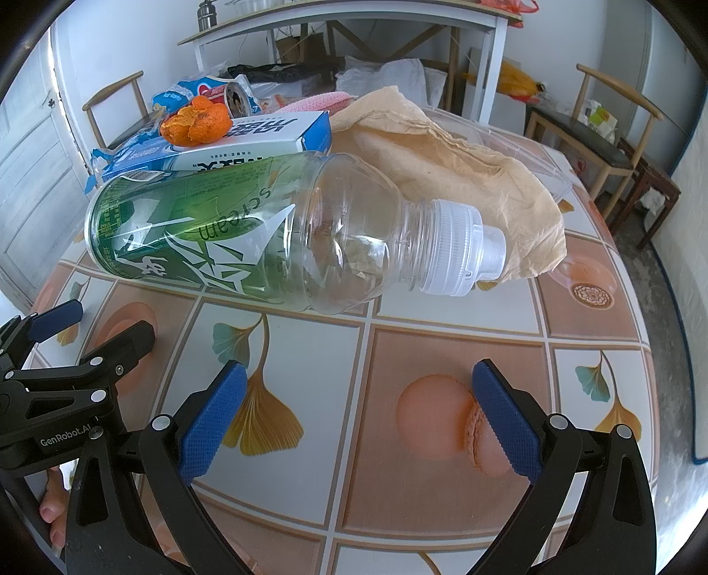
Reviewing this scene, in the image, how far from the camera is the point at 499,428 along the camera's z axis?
79 mm

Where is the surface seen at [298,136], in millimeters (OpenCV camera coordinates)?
(-30, -77, 118)

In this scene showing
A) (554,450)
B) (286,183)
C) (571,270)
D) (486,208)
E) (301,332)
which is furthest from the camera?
(571,270)

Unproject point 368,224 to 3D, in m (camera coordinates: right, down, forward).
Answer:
(0.004, -0.024, 0.098)

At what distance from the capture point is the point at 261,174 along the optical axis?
0.096m

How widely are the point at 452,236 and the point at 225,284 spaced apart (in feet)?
0.337

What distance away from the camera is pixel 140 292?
16.1 centimetres

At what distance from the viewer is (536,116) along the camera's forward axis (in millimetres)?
769

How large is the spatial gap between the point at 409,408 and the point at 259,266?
0.300 feet

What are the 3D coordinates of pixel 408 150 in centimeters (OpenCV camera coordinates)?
(3.0, -8.4, 14.6)

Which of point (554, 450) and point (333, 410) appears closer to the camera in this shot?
point (554, 450)

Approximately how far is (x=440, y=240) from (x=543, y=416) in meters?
0.075

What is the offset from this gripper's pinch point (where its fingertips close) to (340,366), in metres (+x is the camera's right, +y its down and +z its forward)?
(-0.010, 0.001, 0.003)

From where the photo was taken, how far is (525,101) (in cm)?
122.9

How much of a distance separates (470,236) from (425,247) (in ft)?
0.065

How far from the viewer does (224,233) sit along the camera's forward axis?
3.76 inches

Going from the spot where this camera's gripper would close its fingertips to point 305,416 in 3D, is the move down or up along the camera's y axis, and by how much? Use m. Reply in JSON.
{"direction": "down", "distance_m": 0.022}

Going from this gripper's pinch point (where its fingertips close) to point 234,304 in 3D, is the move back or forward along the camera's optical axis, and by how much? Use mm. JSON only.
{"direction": "forward", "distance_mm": 25}

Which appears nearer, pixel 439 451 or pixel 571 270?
pixel 439 451

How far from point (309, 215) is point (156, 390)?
135mm

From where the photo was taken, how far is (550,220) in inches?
4.13

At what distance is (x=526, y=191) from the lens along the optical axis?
0.371ft

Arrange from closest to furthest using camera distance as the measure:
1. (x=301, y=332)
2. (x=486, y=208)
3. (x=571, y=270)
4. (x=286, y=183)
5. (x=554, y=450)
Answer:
1. (x=554, y=450)
2. (x=286, y=183)
3. (x=486, y=208)
4. (x=301, y=332)
5. (x=571, y=270)

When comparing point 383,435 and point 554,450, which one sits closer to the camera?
point 554,450

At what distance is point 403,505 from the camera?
9.1 cm

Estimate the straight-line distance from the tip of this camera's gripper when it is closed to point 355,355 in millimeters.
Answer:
8

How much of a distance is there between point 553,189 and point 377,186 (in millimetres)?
252
